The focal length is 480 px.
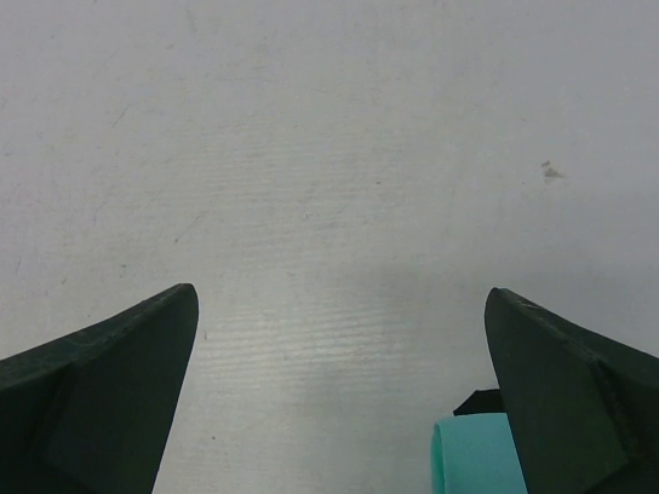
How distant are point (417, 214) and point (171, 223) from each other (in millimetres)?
138

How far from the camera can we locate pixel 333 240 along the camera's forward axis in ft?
0.817

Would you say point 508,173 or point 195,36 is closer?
point 508,173

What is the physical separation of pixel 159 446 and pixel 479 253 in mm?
165

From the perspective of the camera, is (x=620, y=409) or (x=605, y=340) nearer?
(x=620, y=409)

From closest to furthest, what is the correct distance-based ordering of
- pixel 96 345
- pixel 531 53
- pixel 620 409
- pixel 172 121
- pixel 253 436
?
pixel 620 409 < pixel 96 345 < pixel 253 436 < pixel 531 53 < pixel 172 121

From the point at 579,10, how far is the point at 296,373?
10.04 inches

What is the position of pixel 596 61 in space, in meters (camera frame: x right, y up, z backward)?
(0.146, 0.102, -0.250)

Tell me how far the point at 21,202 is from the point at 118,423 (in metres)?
0.258

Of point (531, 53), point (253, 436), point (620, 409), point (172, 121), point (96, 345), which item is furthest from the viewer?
point (172, 121)

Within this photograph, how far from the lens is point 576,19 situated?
261 mm

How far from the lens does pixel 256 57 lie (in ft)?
0.984

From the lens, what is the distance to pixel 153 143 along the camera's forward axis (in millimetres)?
295

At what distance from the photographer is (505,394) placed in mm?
130

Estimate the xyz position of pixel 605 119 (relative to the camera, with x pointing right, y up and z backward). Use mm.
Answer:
(143, 66, -239)

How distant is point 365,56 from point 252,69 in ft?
0.233

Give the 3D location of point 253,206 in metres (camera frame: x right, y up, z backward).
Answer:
(-0.042, 0.023, -0.266)

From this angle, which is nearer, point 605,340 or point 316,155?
point 605,340

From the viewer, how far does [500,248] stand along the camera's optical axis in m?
0.229

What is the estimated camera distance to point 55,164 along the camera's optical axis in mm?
306

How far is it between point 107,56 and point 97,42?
0.017m

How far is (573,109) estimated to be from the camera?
0.244 m

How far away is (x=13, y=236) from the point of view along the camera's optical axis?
0.294m
